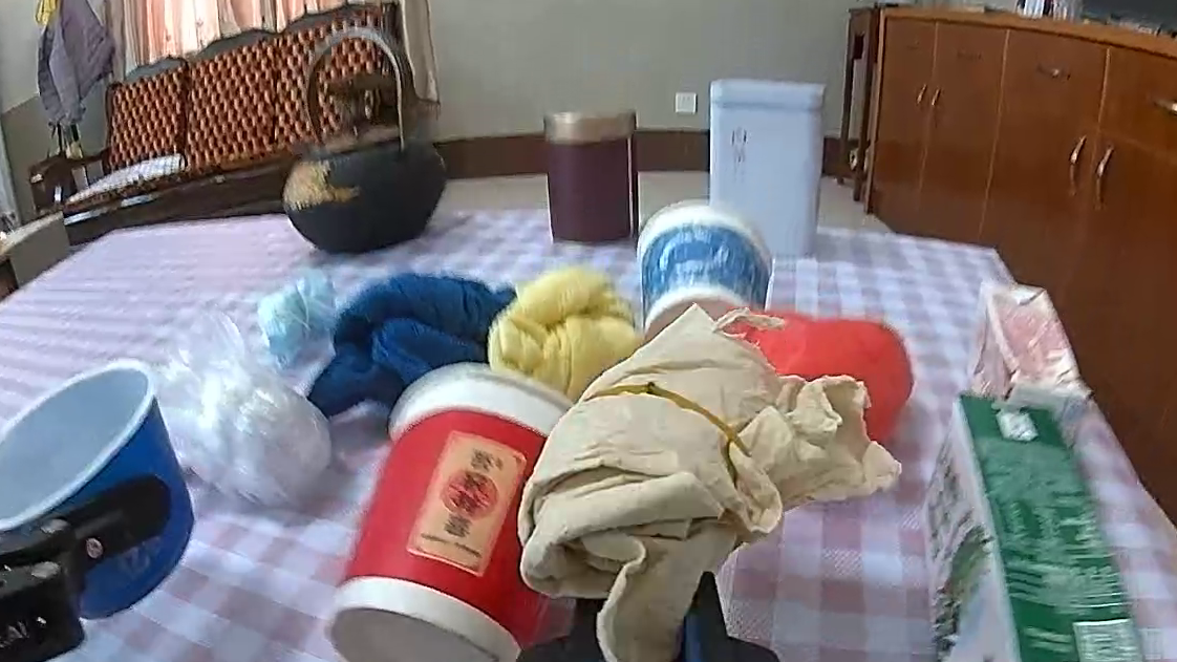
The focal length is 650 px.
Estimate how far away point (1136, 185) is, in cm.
83.8
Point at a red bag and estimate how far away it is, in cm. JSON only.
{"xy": [811, 348], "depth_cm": 22.4}
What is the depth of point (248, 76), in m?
2.016
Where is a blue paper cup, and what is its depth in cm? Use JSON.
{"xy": [700, 253], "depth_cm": 29.5}
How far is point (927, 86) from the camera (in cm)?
155.5
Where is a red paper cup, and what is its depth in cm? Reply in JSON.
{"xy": [437, 613], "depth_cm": 13.8}
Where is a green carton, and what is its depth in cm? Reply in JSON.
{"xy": [1039, 646], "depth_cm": 11.6}
